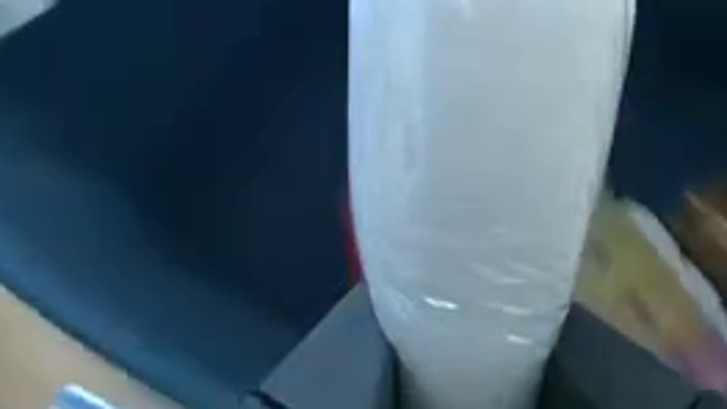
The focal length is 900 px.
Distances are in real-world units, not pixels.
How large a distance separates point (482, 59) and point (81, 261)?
20.6 centimetres

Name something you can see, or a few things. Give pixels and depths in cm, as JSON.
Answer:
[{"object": "white wrapped cylinder", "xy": [490, 98], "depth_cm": 7.6}]

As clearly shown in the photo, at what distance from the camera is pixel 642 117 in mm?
441

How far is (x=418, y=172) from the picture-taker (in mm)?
80

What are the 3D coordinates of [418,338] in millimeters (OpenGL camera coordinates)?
(5, -13, -86)

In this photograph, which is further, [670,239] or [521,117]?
[670,239]

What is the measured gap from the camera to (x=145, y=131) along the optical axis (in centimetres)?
46.0

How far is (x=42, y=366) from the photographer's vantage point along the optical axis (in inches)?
19.50

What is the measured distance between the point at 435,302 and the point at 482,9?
0.028m

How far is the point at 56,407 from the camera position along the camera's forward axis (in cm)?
44.1

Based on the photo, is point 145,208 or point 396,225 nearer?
point 396,225

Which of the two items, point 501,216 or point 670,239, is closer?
point 501,216

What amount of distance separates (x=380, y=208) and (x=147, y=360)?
0.402ft

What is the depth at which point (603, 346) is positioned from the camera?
0.285 feet

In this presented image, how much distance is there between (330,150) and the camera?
50.5 centimetres

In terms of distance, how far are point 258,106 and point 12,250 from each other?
0.295 m

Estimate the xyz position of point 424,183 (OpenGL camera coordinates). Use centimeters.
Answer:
(0.5, 0.2, -8.0)

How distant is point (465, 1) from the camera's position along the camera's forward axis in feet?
0.238
